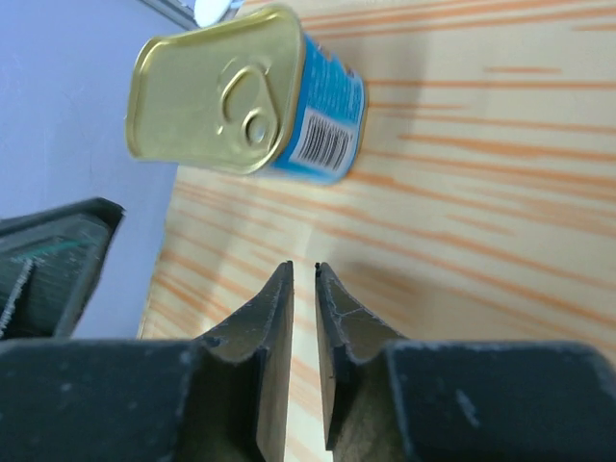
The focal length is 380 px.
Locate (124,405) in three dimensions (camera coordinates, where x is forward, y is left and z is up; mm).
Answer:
(30, 15, -14)

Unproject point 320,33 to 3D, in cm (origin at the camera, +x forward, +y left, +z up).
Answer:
(17.0, -0.6, 9.1)

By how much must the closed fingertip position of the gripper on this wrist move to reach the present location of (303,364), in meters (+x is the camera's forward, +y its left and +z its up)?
(0.015, 0.000, -0.041)

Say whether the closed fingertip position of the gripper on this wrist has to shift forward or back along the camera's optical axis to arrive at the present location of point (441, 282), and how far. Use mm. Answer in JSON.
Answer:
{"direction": "back", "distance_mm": 18}

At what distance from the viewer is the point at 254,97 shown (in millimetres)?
127

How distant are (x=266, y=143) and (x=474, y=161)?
71 mm

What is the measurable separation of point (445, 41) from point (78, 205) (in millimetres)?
164

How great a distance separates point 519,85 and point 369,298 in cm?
9.0

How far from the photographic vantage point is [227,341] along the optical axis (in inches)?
2.98

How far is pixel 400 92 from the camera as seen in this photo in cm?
14.5

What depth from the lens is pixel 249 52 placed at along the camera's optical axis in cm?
13.1

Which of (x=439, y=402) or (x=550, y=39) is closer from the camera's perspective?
(x=439, y=402)

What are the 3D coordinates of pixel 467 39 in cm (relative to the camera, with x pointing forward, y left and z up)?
(13.0, -5.6, 6.7)

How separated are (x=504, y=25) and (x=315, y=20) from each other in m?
0.08

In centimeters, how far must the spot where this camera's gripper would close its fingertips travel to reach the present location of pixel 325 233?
2.3

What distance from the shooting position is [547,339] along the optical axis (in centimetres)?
11.0

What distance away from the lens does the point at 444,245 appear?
5.19 inches

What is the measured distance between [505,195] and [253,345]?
9.4 cm

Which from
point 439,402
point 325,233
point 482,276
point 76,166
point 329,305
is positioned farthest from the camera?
point 76,166

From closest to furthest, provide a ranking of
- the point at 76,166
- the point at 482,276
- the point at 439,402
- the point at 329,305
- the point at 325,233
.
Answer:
the point at 439,402 < the point at 329,305 < the point at 482,276 < the point at 325,233 < the point at 76,166

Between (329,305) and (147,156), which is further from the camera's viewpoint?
(147,156)

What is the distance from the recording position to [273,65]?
12.2cm

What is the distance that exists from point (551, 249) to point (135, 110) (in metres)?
0.18

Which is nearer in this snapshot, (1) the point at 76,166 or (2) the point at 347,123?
(2) the point at 347,123

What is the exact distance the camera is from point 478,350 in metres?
0.03

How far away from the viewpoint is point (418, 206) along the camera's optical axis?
13.9 cm

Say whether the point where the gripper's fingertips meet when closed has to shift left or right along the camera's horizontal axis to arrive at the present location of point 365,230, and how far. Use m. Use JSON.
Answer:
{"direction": "right", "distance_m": 0.025}
